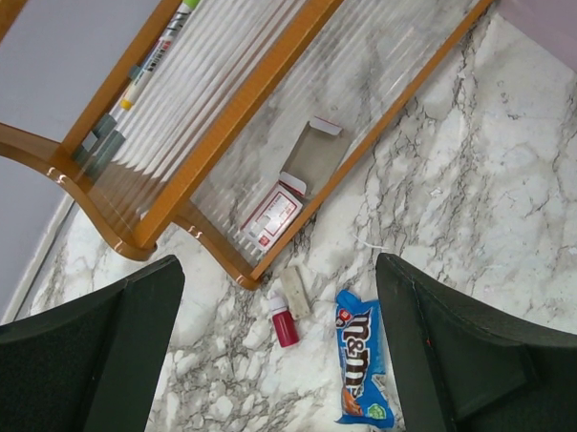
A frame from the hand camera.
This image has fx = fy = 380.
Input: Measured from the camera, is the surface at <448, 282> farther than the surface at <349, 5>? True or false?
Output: false
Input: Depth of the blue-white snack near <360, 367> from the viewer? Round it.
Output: 0.33 meters
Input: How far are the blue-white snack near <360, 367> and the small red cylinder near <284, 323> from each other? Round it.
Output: 0.09 meters
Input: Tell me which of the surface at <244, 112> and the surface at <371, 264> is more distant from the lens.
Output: the surface at <371, 264>
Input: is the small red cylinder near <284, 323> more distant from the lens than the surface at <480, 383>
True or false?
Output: true
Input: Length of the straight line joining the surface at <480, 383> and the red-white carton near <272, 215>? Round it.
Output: 0.34 meters
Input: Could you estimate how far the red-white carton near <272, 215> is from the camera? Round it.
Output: 0.40 meters
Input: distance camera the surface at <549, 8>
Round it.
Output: 0.29 meters
